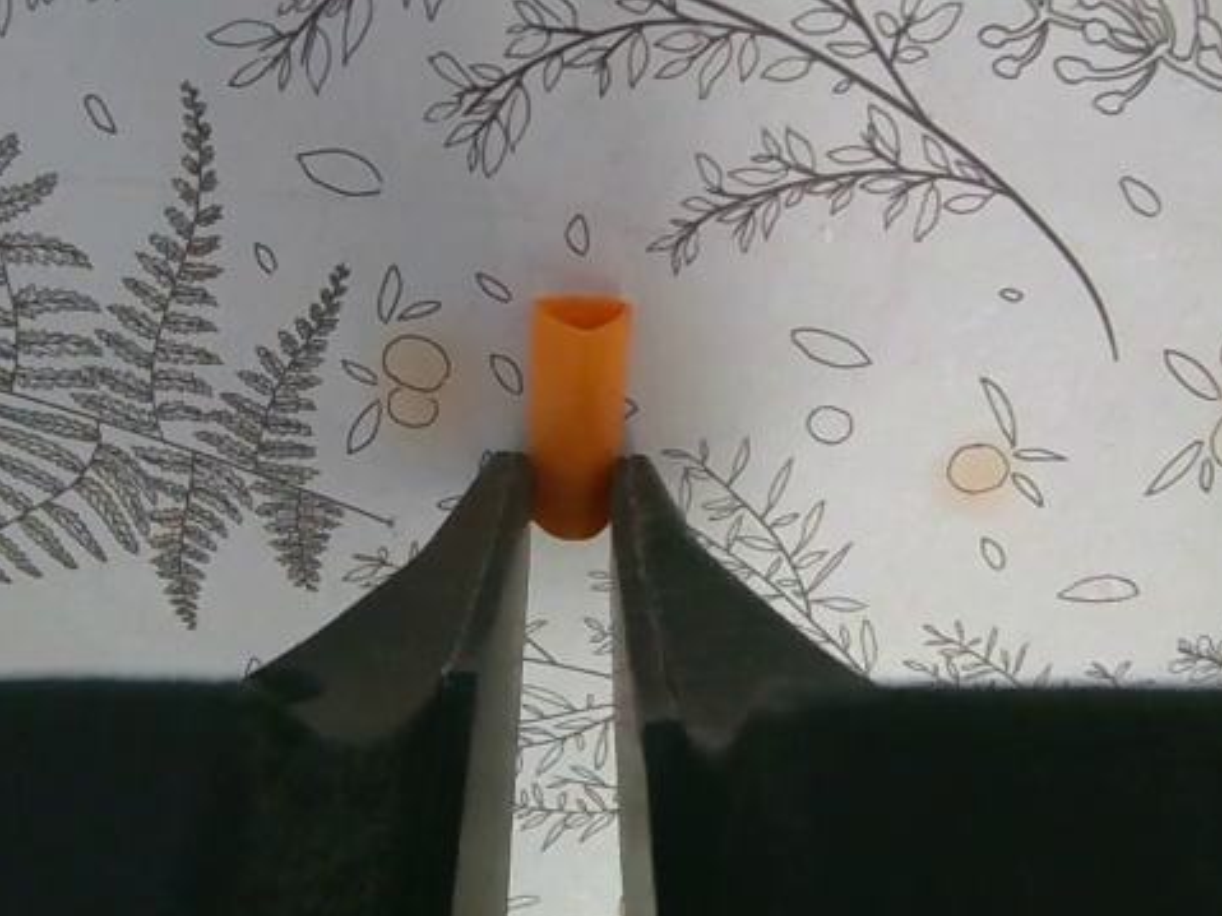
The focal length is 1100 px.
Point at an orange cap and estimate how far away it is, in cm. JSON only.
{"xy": [575, 381], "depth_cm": 14.3}
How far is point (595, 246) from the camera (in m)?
0.141
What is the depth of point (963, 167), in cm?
13.8
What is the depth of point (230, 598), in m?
0.161
